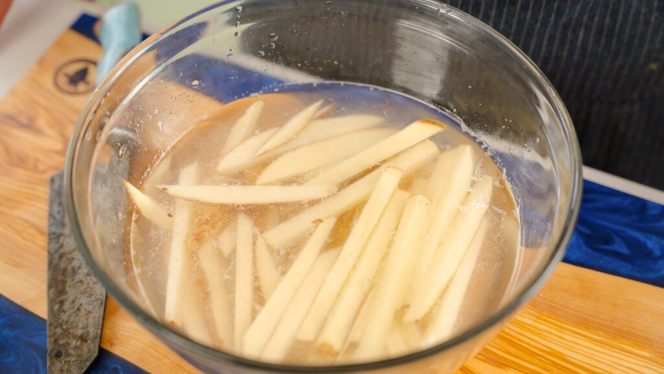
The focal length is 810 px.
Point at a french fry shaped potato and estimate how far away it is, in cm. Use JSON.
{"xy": [249, 193], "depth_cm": 38.3}
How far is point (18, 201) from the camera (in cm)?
46.2
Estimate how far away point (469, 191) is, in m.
0.389
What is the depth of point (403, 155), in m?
0.404
